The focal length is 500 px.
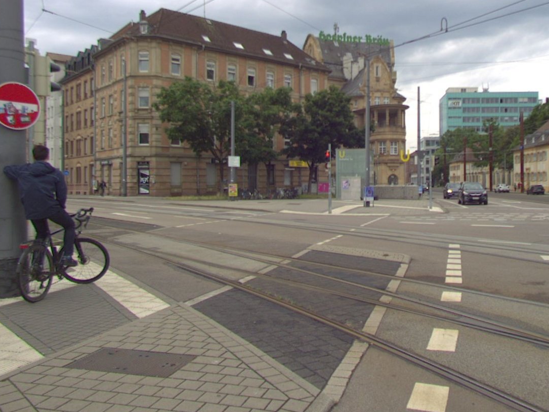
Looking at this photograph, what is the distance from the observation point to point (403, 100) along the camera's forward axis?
3005 inches

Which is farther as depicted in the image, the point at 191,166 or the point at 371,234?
the point at 191,166

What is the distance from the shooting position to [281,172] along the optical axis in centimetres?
6019

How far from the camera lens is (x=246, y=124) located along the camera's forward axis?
46.1 meters

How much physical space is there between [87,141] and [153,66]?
15602 millimetres

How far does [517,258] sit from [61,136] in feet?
217

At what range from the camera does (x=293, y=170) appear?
6100 cm

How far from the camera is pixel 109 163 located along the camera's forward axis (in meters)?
55.6

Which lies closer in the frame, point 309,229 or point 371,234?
point 371,234

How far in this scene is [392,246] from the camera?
11532 mm

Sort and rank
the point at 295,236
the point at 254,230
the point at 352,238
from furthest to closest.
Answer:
the point at 254,230
the point at 295,236
the point at 352,238

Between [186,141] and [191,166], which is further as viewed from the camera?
[191,166]

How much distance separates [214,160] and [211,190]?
10.3 ft

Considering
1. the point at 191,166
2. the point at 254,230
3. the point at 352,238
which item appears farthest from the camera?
the point at 191,166

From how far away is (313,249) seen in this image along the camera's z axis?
431 inches

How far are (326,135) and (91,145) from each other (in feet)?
92.0

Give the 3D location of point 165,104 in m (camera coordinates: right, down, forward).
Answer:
(-9.16, -8.45, 43.81)

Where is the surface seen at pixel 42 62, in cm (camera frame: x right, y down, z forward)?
(-312, -191, 716)

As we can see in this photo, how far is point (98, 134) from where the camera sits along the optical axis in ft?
192

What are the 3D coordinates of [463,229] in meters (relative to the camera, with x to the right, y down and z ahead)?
(5.88, 0.73, 15.24)

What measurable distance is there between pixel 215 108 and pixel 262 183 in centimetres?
1509

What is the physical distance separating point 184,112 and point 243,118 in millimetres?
6553

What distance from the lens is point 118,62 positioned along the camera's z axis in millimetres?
53069
